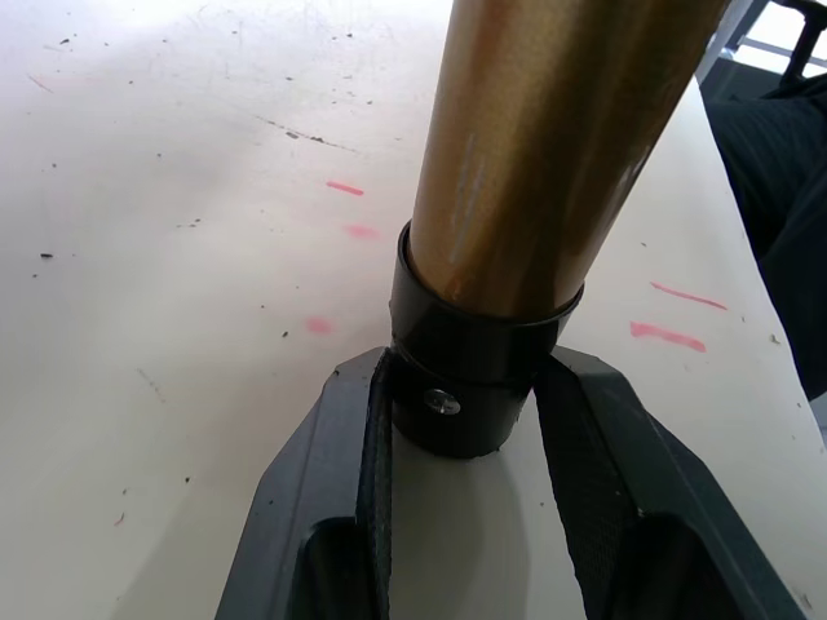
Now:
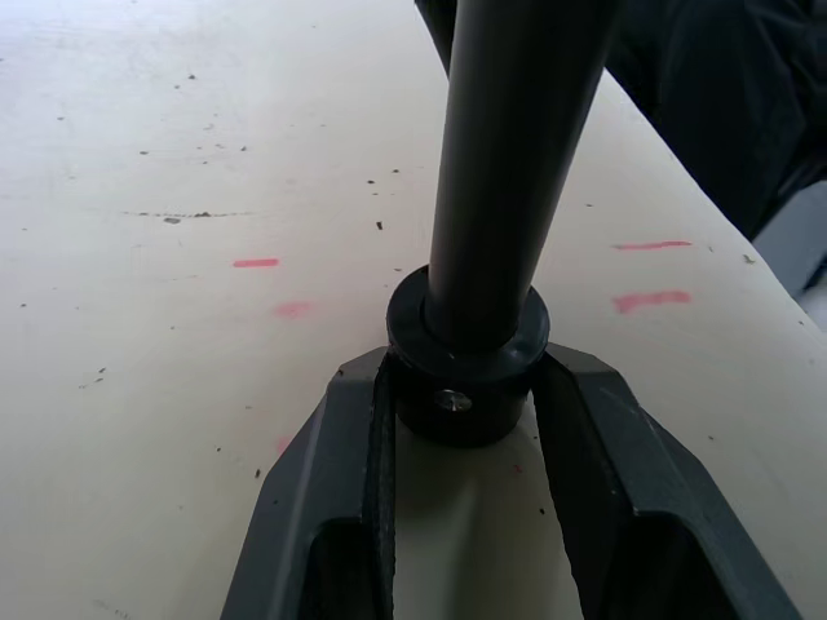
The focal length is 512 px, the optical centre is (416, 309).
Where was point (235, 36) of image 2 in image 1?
[396, 15]
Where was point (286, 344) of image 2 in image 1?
[345, 253]
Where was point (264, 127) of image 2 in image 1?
[392, 91]
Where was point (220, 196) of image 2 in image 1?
[336, 131]
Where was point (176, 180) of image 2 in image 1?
[306, 107]
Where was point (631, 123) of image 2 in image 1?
[717, 195]
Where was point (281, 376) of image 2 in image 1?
[332, 273]
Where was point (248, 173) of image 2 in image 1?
[365, 121]
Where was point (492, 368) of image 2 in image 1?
moved
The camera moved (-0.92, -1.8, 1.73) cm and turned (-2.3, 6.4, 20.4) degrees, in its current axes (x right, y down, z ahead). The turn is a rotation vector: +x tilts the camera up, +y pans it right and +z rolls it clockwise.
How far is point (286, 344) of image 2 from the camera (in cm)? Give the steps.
Match in image 1: (345, 253)
Lens distortion: small
Corrected for the turn = (345, 253) rotated by (2.3, -6.4, -20.4) degrees = (267, 270)
Shift in y = 270 - 344 = -74 px
Pixels from centre = 270 - 309 = -39 px
Depth = (focal length × move down - pixels from centre × move ahead) / shift = (512 × (-1.8) - (-39) × 1.73) / (-74) = (-921.6 - (-67.47)) / (-74) = -854.13 / (-74) = 11.5 cm
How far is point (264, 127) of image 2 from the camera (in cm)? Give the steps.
Match in image 1: (392, 91)
Lens distortion: small
Corrected for the turn = (392, 91) rotated by (2.3, -6.4, -20.4) degrees = (253, 95)
Shift in y = 95 - 127 = -32 px
Pixels from centre = 95 - 309 = -214 px
Depth = (focal length × move down - pixels from centre × move ahead) / shift = (512 × (-1.8) - (-214) × 1.73) / (-32) = (-921.6 - (-370.22)) / (-32) = -551.38 / (-32) = 17.2 cm
